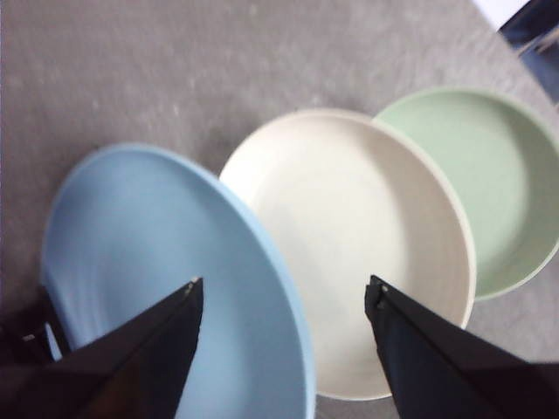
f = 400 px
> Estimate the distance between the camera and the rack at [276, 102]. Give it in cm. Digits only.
Rack not found
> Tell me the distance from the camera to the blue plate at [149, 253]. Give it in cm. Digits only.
22.9
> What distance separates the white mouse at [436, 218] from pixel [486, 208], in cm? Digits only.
Not in this picture
